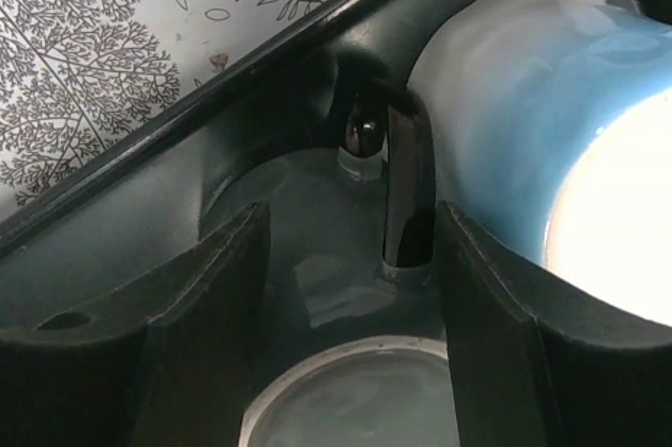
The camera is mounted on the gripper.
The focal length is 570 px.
Question: Should a stitched panorama frame go on the right or left edge to reveal more space on the light blue mug's side of the gripper?
a) right
b) left
Answer: a) right

Question: Suppose the planner mirrors the frame horizontally. Which side, left or right, holds the light blue mug?
a) left
b) right
Answer: a) left

